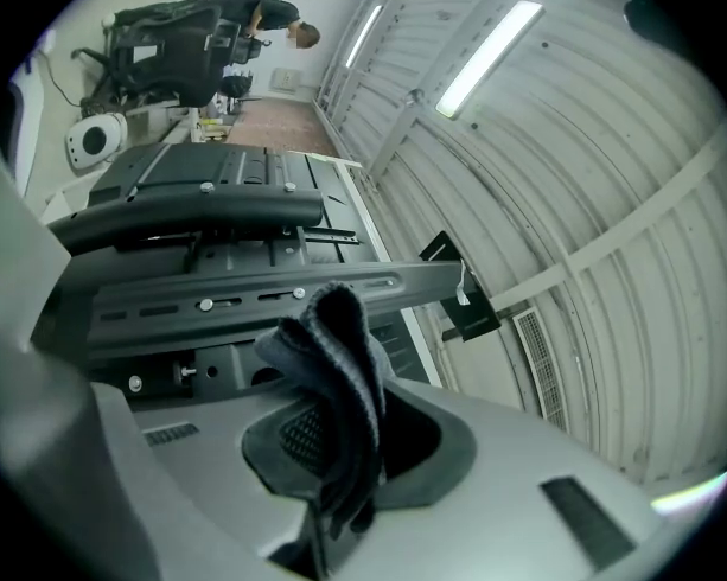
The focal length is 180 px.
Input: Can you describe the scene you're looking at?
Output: The view is turned on its side and shows an indoor workspace with ribbed pale panels and bright strip lights. A folded dark cloth is at the gripper in the foreground, in front of a large dark panel with metal mounting bars bolted to it. In the background there is a black office chair and a person near the top of the view.
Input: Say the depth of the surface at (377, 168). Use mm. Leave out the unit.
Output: 2137
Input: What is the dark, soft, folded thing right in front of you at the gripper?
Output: It is a piece of dark grey cloth with a stitched edge.
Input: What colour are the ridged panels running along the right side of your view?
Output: Off-white
